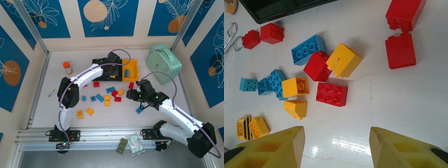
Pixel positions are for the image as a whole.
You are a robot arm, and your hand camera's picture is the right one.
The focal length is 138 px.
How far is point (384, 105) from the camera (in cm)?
19.4
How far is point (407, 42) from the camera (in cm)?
16.8
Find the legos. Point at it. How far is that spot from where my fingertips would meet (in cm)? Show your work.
Where the fingertips would meet: pixel (337, 133), depth ~ 9.4 cm
Legos: pixel (332, 94), depth ~ 21.7 cm
Forward = object depth - fingertip depth = 21.7 - 9.4 = 12.3 cm
Right of the fingertips ~ -0.7 cm
Down from the fingertips ~ -1.7 cm
Straight-line distance = sqrt(forward**2 + right**2 + down**2) = sqrt(12.3**2 + (-0.7)**2 + (-1.7)**2) = 12.4 cm
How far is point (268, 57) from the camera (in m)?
0.341
